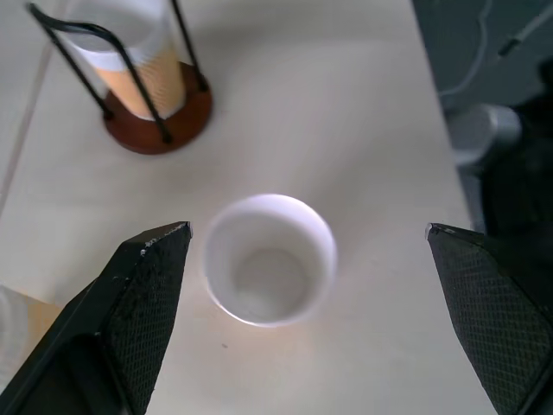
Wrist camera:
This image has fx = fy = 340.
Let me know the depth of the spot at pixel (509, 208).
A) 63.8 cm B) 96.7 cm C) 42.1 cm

C

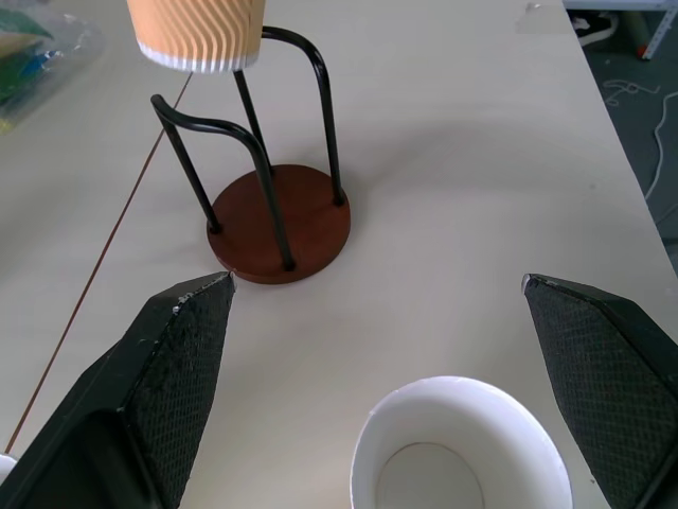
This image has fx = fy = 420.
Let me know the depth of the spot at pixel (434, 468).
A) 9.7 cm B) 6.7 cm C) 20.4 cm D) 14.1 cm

C

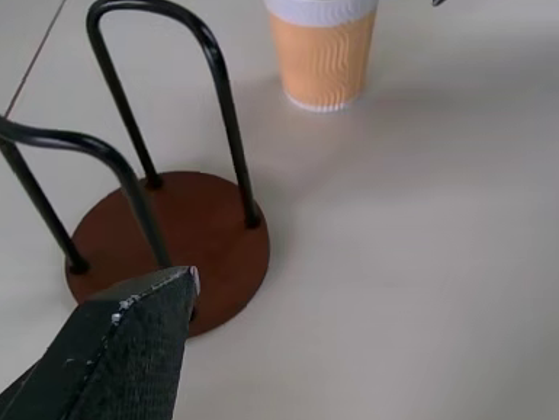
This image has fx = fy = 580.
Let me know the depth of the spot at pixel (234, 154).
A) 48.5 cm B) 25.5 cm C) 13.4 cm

B

